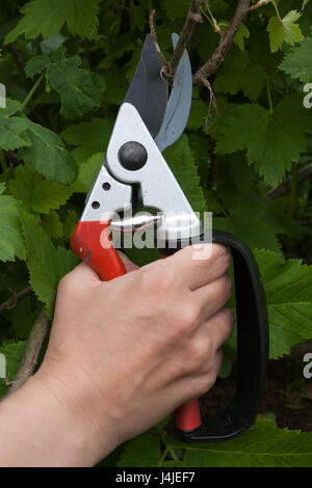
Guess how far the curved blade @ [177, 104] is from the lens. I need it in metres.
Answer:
~0.470 metres
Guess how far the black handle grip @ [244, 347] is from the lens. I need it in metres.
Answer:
~0.475 metres
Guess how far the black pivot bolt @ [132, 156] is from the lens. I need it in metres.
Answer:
~0.451 metres
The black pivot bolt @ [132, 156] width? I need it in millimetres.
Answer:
~14 millimetres
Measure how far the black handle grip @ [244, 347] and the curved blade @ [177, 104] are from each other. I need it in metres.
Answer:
~0.130 metres
